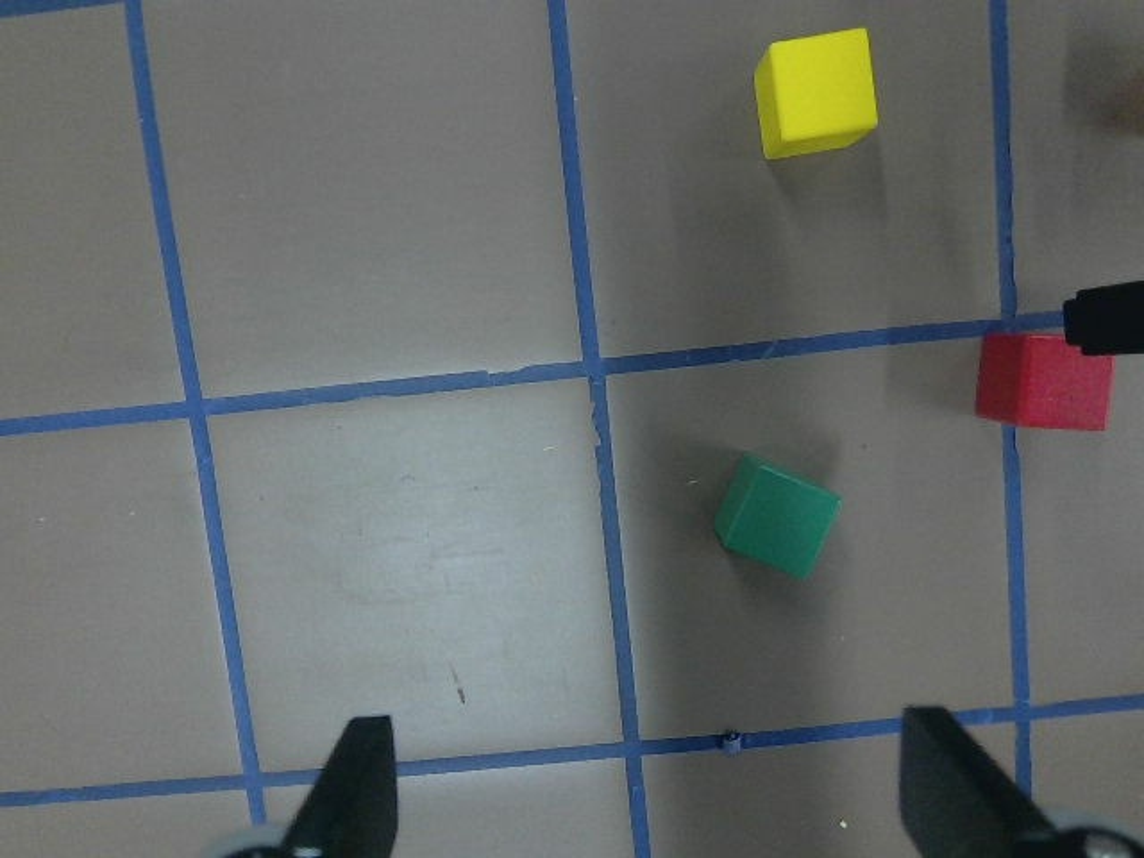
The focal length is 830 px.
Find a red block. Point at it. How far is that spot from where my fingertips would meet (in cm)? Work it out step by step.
Where the fingertips would meet: pixel (640, 728), depth ≈ 16.0 cm
Red block: pixel (1039, 383), depth ≈ 43.5 cm
Forward = object depth − fingertip depth = 43.5 − 16.0 = 27.5 cm
Right of the fingertips ≈ 23.0 cm
Down from the fingertips ≈ -8.2 cm
Straight-line distance = √(forward² + right² + down²) = √(27.5² + 23.0² + (-8.2)²) = 36.8 cm
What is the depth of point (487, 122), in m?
0.473
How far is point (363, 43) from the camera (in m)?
0.468
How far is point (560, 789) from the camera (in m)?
0.523
